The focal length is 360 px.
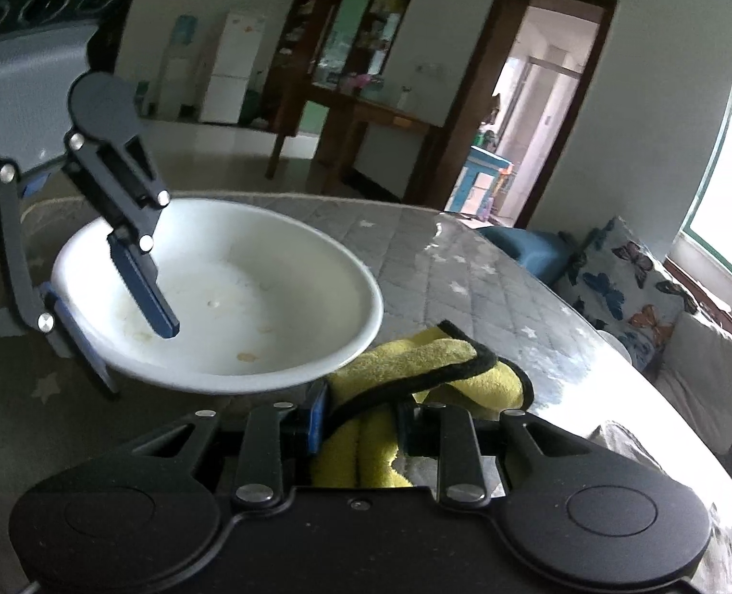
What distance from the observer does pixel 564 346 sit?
0.390 meters

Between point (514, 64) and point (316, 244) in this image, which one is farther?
point (514, 64)

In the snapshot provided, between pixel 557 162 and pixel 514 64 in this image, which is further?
pixel 514 64

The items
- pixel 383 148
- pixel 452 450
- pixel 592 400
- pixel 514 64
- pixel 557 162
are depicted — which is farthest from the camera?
pixel 514 64

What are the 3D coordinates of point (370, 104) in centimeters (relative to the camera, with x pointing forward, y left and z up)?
(180.5, -2.7, 107.3)

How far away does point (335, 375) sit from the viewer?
141mm

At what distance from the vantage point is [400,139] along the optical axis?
2.494m

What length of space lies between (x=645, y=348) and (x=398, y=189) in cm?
198.0

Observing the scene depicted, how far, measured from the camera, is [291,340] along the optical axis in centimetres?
23.7

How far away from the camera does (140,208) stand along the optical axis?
152mm

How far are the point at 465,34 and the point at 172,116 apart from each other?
10.777 ft

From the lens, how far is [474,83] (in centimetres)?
199.9

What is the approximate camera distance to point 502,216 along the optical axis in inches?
152.97

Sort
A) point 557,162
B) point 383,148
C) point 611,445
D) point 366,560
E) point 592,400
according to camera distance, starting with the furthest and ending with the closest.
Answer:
1. point 383,148
2. point 557,162
3. point 592,400
4. point 611,445
5. point 366,560

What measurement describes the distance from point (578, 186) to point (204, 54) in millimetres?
3953

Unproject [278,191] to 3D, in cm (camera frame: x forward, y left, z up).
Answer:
(237.1, 60.4, 73.5)

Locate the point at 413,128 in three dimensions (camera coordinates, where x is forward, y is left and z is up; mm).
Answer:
(2137, -310, 1089)

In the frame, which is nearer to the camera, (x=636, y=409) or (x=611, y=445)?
(x=611, y=445)

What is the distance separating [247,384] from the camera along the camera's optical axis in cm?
14.6

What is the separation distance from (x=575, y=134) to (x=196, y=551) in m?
2.144

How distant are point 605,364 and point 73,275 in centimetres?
55.5

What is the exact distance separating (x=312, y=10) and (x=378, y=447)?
468.5 cm

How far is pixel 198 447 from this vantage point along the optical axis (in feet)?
0.231
